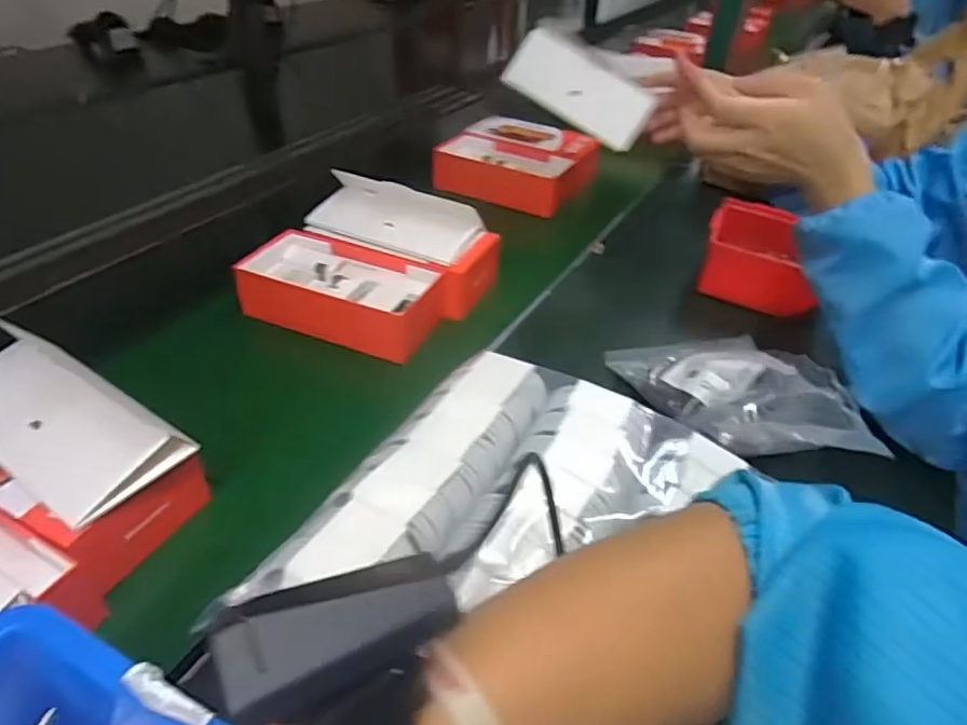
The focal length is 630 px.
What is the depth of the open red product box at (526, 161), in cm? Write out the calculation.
Edges: (438, 145), (590, 183)
Physical size ≈ 21.8 cm
Size in the image = √((590 − 438)² + (183 − 145)²) = 157 px
Depth = focal length × physical size / size in the image = 630 × 21.8 / 157 = 87.5 cm
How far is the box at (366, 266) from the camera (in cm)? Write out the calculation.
Edges: (261, 246), (470, 312)
Physical size ≈ 21.5 cm
Size in the image = √((470 − 261)² + (312 − 246)²) = 219 px
Depth = focal length × physical size / size in the image = 630 × 21.5 / 219 = 61.8 cm
